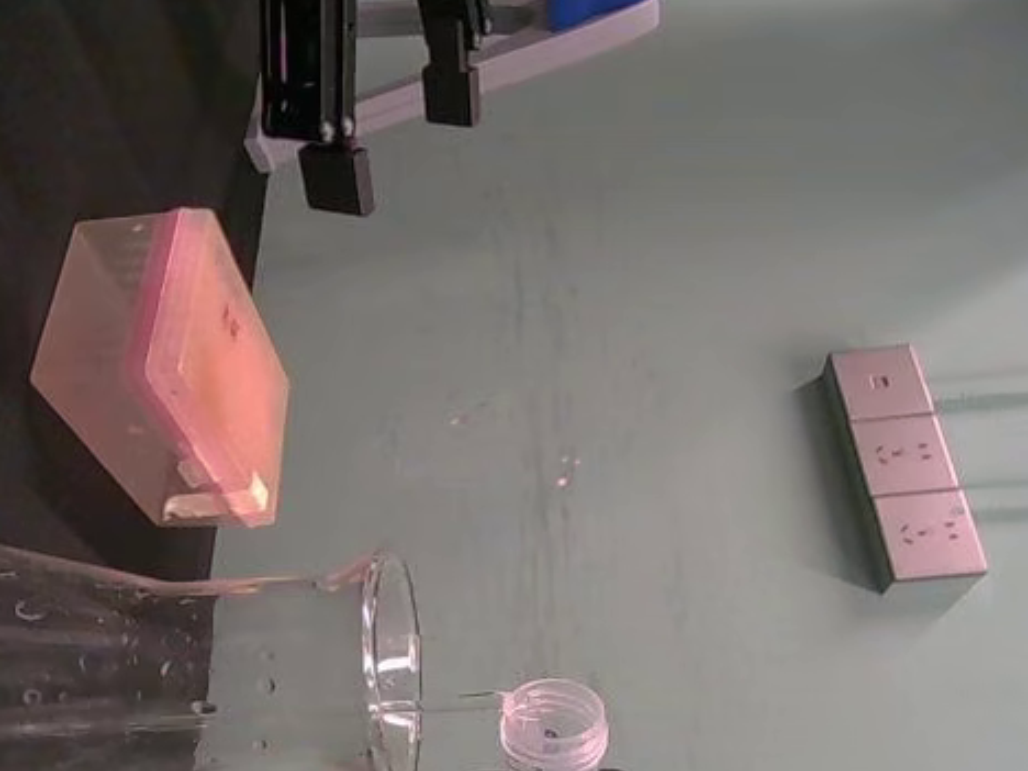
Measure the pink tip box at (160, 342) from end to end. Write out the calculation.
Physical size ≈ 13.3 cm
Edge pixels: (156, 523), (164, 214)
Size in the image = √((164 − 156)² + (523 − 214)²) = 309 px
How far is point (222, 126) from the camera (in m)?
0.52
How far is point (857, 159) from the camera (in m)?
1.09
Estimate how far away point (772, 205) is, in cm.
105.7
